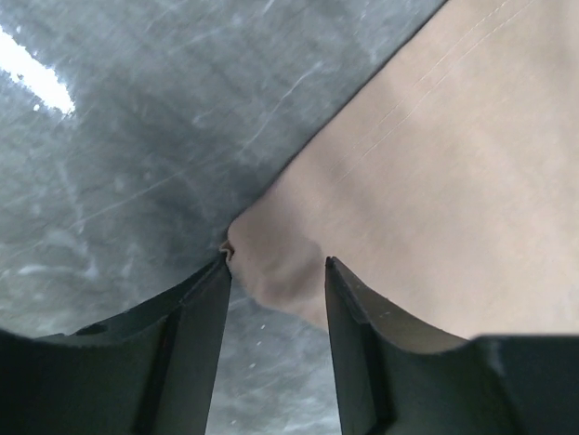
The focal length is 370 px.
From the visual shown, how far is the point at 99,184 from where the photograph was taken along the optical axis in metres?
0.121

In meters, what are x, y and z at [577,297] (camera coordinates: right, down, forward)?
(0.218, 0.061, 0.271)

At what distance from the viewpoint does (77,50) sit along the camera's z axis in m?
0.102

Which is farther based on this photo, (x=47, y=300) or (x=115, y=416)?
(x=47, y=300)

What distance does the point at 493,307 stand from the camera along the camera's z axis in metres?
0.237

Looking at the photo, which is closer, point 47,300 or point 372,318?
point 372,318

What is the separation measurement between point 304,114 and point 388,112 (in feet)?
0.117

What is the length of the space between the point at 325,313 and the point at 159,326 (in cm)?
12.3

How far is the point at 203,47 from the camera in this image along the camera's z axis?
0.113 metres

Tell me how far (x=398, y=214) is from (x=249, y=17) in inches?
4.15

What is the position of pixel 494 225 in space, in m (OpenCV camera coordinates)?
(0.113, 0.004, 0.199)

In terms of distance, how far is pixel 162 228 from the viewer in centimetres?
13.6

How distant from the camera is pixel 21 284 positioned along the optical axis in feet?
0.420

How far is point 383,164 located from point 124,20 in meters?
0.107

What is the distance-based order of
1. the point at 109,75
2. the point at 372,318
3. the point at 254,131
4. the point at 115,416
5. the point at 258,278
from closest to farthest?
the point at 115,416 → the point at 372,318 → the point at 109,75 → the point at 254,131 → the point at 258,278

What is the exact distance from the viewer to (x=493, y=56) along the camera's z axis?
148 mm

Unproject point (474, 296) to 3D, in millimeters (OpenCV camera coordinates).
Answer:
(115, 49, 224)

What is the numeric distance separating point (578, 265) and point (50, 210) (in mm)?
311

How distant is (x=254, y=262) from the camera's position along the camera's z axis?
0.157 metres

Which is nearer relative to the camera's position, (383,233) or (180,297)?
(180,297)

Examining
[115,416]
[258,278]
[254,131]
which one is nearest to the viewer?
[115,416]

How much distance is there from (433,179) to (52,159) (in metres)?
0.152

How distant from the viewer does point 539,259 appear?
0.230 m
